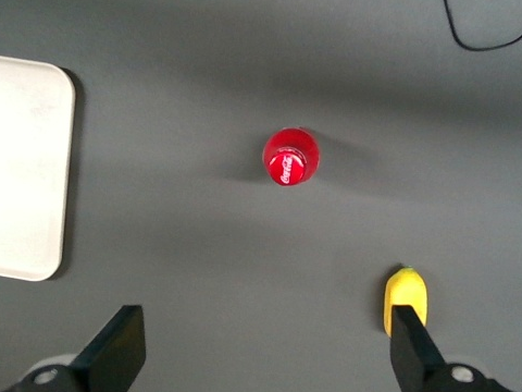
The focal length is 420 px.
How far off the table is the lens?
Roughly 49.2 centimeters
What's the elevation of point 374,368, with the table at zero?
Roughly 0.0 centimeters
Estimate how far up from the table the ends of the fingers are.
Roughly 34.5 centimeters
